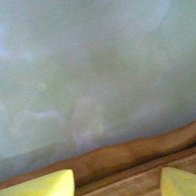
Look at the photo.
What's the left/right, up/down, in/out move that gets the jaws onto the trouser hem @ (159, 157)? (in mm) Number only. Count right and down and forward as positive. [+22, -8, +5]
